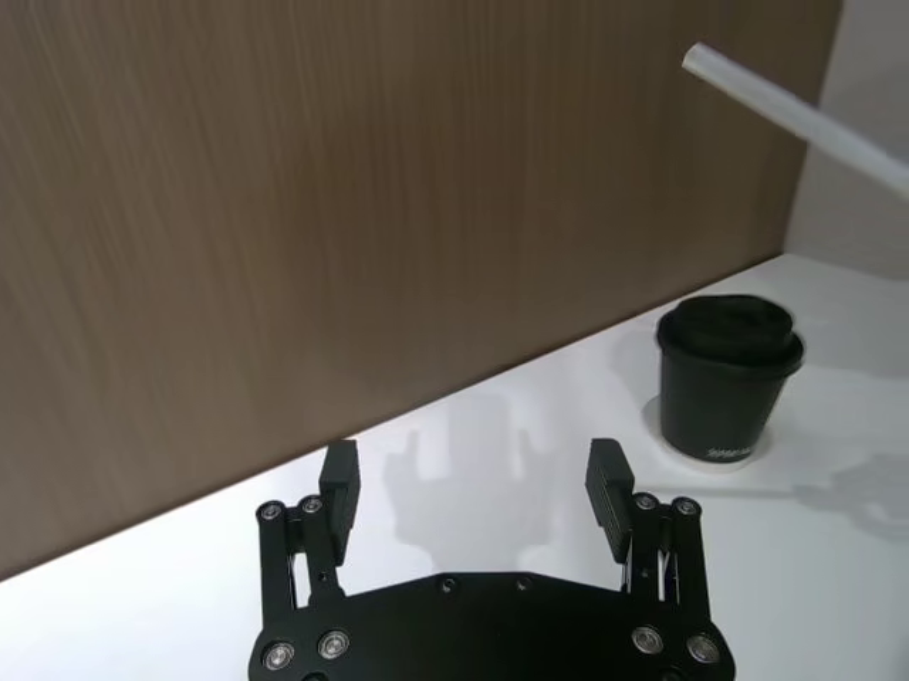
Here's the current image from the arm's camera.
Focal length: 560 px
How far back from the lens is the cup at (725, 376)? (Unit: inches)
13.2 inches
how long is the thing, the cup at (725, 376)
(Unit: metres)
0.113 metres
